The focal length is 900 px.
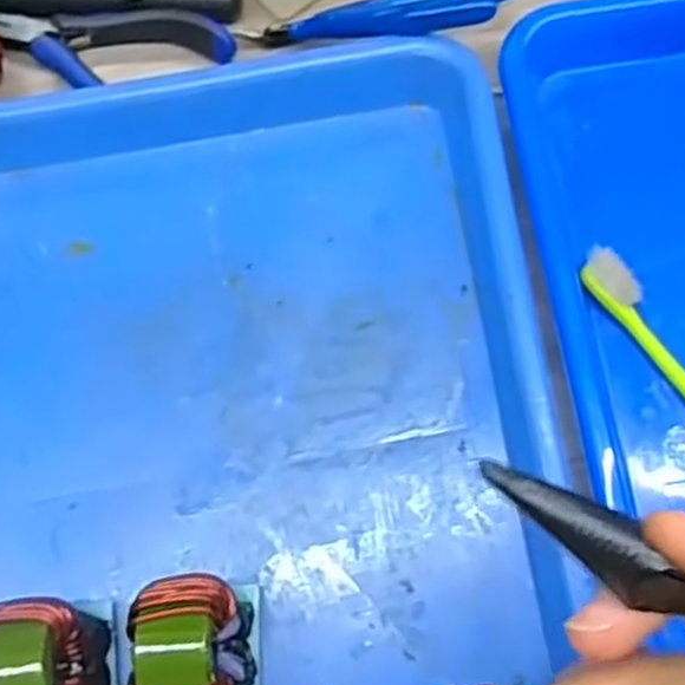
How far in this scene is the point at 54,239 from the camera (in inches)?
15.64

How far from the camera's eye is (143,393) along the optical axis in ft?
1.236

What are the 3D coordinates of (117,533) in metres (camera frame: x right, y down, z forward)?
(-0.089, 0.077, 0.358)

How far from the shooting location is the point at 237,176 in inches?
15.72

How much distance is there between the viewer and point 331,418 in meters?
0.364

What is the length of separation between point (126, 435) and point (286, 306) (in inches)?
3.32

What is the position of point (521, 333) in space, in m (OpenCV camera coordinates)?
(0.068, -0.003, 0.339)

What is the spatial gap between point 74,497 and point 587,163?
0.848 ft

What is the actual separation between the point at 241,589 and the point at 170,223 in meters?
0.160

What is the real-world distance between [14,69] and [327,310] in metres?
0.195

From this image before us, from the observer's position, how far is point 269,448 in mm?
363

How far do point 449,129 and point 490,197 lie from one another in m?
0.052

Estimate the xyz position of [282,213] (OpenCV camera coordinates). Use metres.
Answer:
(-0.025, -0.055, 0.394)

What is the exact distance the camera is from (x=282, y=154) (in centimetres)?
40.1

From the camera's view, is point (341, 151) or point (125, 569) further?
point (341, 151)

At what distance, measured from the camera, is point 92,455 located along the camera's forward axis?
0.370 metres

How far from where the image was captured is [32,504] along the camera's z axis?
36.3 cm

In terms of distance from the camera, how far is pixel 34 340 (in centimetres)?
38.3

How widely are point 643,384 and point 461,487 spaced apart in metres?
0.086
